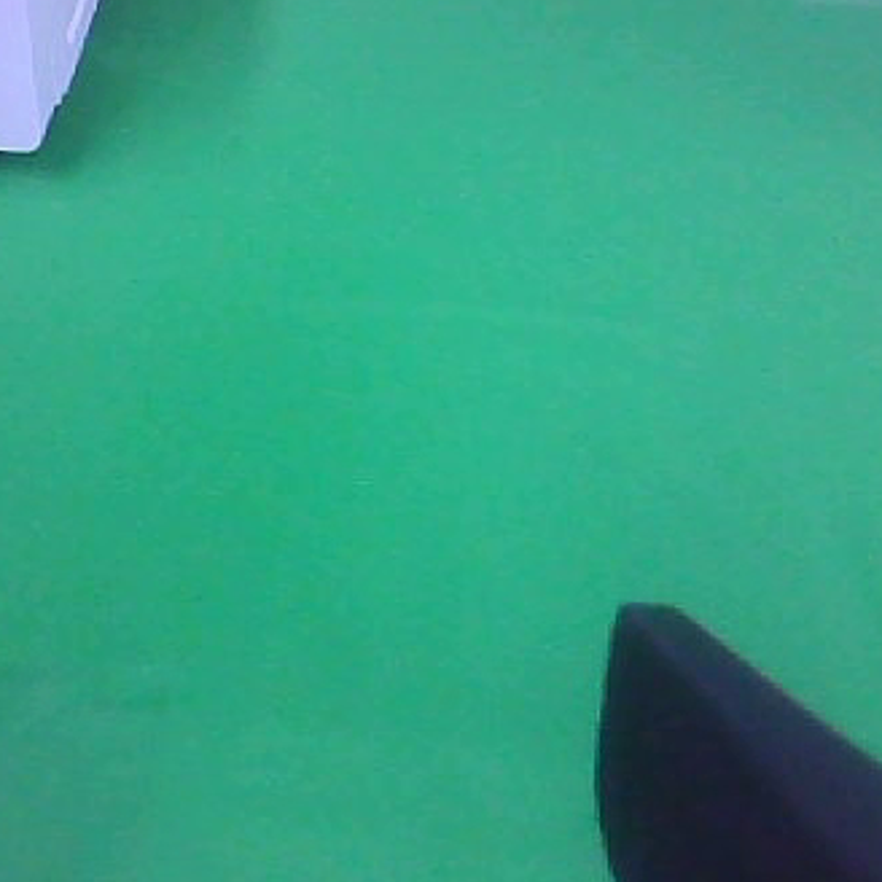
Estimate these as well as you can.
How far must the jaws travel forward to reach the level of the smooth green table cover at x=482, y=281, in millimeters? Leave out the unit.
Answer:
375
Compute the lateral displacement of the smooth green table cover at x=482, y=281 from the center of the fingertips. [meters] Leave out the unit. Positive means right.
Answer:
0.089
